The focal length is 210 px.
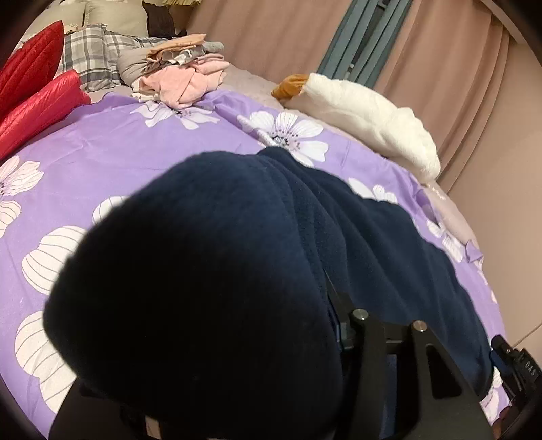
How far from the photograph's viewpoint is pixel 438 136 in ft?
3.046

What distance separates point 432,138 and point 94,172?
5.069ft

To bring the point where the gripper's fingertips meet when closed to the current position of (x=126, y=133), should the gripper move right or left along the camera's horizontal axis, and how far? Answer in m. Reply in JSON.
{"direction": "left", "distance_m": 0.257}

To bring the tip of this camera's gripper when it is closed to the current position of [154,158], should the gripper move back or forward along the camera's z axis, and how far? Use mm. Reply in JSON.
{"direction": "forward", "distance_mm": 125}

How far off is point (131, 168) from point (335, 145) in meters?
0.449

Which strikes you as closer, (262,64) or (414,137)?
(414,137)

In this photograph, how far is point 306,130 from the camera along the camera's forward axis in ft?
1.600

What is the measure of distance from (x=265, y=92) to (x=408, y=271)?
2.431 feet

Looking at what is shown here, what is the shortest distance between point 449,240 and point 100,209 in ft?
2.398

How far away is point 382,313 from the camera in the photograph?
0.140 m

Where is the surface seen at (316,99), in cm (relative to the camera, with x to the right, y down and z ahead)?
(13.2, -36.2, 52.0)

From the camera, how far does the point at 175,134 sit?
1.067ft

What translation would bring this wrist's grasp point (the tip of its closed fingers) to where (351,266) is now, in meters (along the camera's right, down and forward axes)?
(0.064, -0.001, 0.024)

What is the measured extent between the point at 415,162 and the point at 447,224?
215 mm

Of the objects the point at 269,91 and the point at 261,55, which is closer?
the point at 269,91

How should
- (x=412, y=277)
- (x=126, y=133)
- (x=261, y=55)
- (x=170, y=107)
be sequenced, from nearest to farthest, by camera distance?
(x=412, y=277)
(x=126, y=133)
(x=170, y=107)
(x=261, y=55)

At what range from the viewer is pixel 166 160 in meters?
0.262

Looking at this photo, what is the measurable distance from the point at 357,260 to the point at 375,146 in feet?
1.614

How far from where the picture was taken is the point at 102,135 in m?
0.251

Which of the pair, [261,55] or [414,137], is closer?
[414,137]

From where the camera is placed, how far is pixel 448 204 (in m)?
0.563

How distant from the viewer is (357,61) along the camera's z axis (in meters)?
0.854

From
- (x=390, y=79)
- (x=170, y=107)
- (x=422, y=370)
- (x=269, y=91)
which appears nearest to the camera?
(x=422, y=370)

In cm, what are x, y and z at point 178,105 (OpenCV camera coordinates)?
(-23.8, -30.2, 43.4)

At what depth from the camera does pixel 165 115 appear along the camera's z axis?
371 mm

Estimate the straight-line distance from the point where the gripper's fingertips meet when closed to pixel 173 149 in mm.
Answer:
265

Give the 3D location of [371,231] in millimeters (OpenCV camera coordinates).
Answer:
(97, 7, 185)
